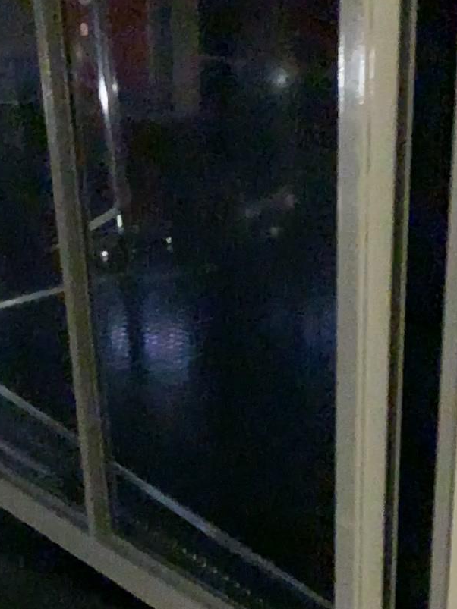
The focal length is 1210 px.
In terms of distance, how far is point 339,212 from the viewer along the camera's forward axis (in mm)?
1632

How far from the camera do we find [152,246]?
195 cm

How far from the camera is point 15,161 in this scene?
238 centimetres

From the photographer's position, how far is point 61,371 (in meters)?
2.41

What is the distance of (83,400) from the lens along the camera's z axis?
7.33ft

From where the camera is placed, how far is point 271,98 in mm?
1793
